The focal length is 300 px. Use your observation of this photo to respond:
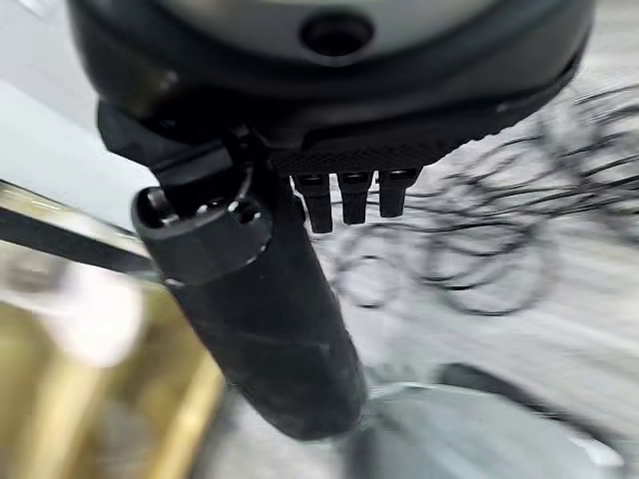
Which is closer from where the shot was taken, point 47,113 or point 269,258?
point 269,258

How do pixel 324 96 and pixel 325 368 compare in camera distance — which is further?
pixel 325 368

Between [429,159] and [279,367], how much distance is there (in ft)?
0.20

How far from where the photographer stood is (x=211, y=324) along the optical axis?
0.07 m

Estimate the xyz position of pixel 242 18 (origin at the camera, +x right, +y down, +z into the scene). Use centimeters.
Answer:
(-1.0, -2.9, 3.9)

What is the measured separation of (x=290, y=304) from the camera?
0.07m

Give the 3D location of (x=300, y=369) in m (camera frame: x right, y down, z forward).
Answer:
(-0.005, 0.031, 0.078)

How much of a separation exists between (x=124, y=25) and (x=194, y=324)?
0.177 ft

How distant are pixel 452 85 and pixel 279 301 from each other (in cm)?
5.1

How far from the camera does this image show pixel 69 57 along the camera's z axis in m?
0.84

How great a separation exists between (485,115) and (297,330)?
5.7 cm

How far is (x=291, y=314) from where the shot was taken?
0.07m

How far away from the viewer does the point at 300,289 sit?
0.07m

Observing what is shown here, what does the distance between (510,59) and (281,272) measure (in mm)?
52

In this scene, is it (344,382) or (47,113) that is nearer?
(344,382)

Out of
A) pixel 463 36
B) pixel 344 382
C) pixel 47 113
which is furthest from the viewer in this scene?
pixel 47 113

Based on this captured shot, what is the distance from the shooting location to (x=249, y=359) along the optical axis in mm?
73

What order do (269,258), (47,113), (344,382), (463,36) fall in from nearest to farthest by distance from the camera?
1. (463,36)
2. (269,258)
3. (344,382)
4. (47,113)

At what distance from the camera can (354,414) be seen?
99mm

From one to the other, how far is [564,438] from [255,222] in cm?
40.4

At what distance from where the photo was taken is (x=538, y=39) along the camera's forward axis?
41 millimetres

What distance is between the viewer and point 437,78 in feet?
0.14

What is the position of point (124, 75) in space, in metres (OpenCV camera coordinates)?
(-0.029, -0.026, 0.045)
